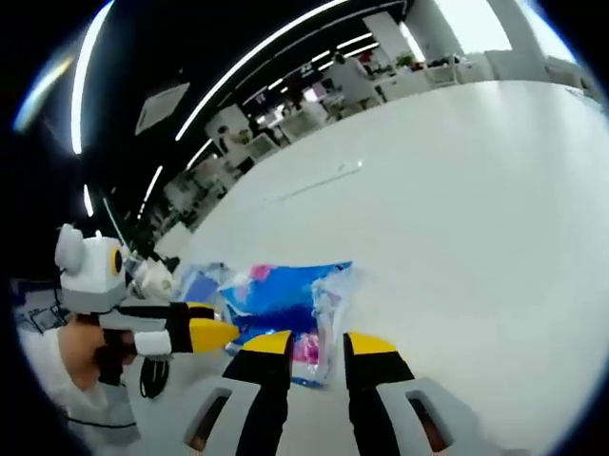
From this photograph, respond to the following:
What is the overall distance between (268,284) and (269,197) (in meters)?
0.310

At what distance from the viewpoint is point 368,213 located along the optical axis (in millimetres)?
220

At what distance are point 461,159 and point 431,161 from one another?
0.045 metres

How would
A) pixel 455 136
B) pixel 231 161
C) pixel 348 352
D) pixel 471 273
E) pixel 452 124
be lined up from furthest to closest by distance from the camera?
1. pixel 231 161
2. pixel 452 124
3. pixel 455 136
4. pixel 471 273
5. pixel 348 352

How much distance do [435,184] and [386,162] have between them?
110 mm

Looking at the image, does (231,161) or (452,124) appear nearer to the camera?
(452,124)

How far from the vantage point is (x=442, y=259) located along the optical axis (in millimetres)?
132

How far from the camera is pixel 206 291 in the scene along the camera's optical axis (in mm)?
274

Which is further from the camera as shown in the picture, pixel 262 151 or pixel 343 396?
pixel 262 151

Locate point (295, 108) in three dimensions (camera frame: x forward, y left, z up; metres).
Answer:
(2.121, 0.244, 1.597)

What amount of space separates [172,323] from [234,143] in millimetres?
3314

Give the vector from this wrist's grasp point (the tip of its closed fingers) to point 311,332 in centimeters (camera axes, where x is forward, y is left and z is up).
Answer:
(1.3, 1.4, -1.6)

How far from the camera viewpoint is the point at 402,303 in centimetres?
12.8

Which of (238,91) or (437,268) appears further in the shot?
(238,91)

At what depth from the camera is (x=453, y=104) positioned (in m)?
0.337

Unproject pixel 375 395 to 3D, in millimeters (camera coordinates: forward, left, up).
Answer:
(52, -21, -56)

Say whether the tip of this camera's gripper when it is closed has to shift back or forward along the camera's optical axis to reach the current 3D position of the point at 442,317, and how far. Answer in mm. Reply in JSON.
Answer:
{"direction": "back", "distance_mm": 24}

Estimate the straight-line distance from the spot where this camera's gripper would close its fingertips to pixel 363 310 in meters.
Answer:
0.029

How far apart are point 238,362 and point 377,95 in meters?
2.934

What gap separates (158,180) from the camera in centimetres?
394.2

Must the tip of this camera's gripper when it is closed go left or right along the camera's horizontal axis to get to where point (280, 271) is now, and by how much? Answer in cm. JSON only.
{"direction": "left", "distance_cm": 4.8}

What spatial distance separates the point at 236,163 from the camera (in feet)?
9.984

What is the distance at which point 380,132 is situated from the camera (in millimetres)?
406

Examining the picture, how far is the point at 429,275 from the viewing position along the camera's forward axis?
0.130m

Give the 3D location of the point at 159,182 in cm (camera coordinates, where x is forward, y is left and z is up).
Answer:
(397.7, 408.6, 143.4)

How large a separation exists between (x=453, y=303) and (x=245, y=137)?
3.386 m

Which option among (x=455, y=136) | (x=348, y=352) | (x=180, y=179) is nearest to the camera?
(x=348, y=352)
